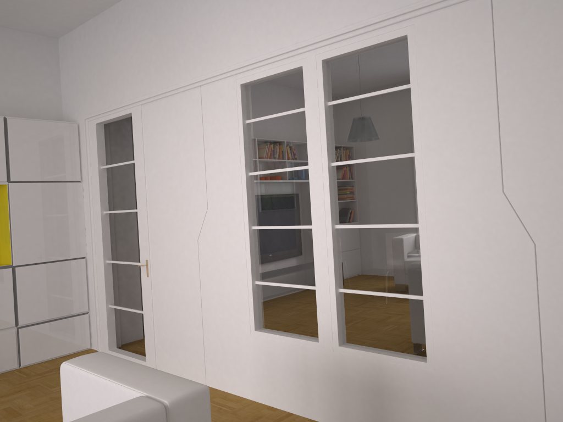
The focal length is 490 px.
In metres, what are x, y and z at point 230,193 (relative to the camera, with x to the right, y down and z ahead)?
(-0.40, -0.05, 3.75)

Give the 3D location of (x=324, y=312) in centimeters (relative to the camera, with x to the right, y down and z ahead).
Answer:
(28, 73, 318)

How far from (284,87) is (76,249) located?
125 inches

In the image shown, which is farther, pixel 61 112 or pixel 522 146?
pixel 61 112

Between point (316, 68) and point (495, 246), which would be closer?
point (495, 246)

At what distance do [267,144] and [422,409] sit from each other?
1982mm

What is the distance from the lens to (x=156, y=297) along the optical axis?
14.6 feet

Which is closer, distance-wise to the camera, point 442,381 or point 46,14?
point 442,381

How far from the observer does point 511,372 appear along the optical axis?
242cm

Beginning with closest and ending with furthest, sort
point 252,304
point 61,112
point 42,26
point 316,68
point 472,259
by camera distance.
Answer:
point 472,259 → point 316,68 → point 252,304 → point 42,26 → point 61,112

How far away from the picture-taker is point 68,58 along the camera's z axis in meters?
5.45

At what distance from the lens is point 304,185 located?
10.9ft

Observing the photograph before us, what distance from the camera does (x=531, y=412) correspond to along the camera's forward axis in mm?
2367

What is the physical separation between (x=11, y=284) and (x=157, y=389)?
12.4ft

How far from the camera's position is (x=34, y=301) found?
193 inches

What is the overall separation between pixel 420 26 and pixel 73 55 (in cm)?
412

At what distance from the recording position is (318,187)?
125 inches

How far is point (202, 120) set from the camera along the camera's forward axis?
394 cm

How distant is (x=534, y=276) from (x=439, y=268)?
48 cm

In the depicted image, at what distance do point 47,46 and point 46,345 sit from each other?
3.27m

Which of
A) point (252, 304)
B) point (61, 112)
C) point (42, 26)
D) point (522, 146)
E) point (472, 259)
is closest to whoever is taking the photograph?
point (522, 146)

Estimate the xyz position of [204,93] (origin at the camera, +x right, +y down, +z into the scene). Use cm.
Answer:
(-62, -86, 391)

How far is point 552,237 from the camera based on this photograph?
7.47 ft
